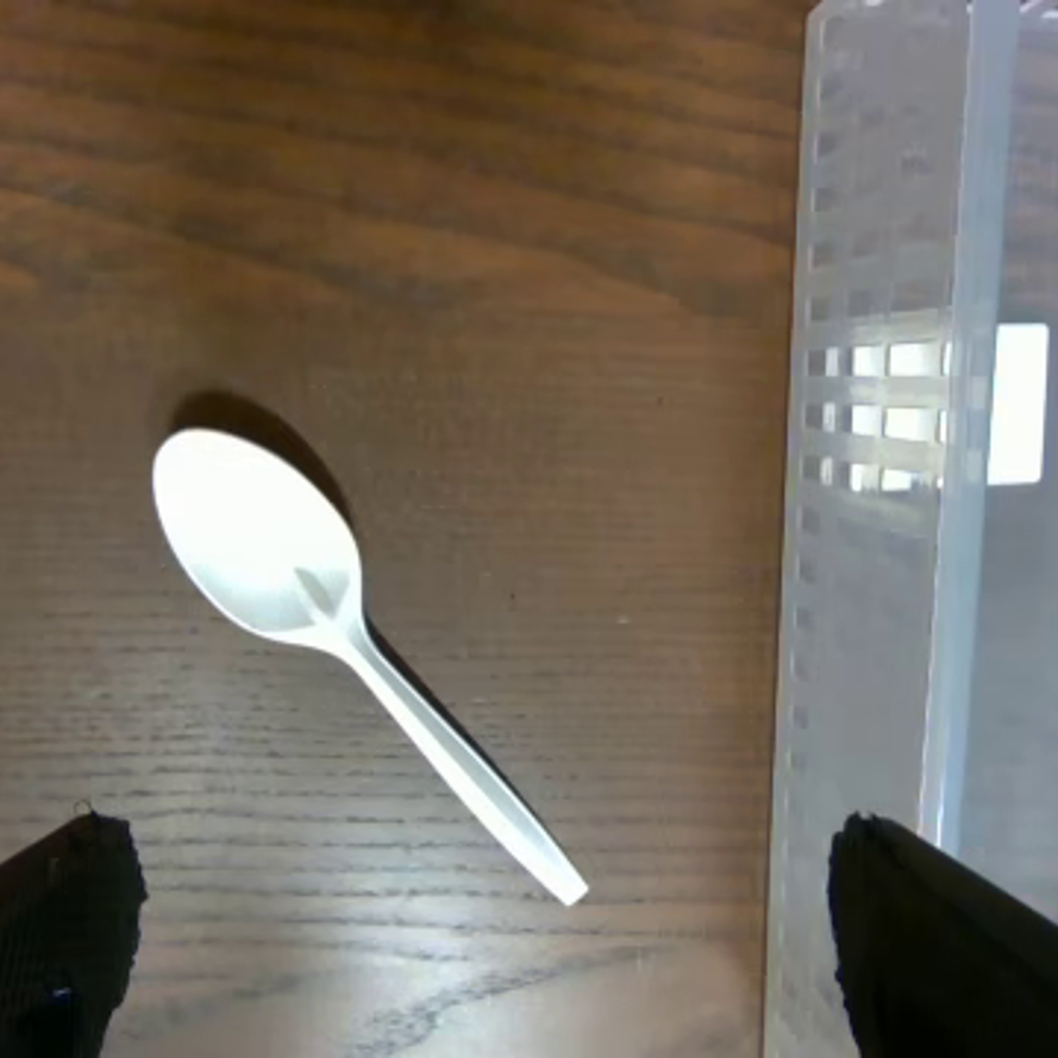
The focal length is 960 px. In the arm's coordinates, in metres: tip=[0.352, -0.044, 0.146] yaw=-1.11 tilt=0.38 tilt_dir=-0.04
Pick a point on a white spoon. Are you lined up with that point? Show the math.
White spoon: pixel (263, 539)
Spot straight below the gripper: (356, 593)
Gap right in the image: about -0.022 m
Gap up in the image: about 0.013 m
Image right, in the arm's axes = (cos(yaw), sin(yaw)) = (cos(-1.11), sin(-1.11)) = (0.445, -0.896)
Image up, in the arm's axes = (-sin(yaw), cos(yaw)) = (0.896, 0.445)
Move = gap right * image right + gap up * image up = -0.022 * (0.445, -0.896) + 0.013 * (0.896, 0.445) = (0.002, 0.025) m
New position = tip + move = (0.352, -0.044) + (0.002, 0.025) = (0.354, -0.019) m
Length of the move = sqrt(0.002^2 + 0.025^2) = 0.025 m
Lined up (within 0.02 m)? 0.025 >= 0.02, so no
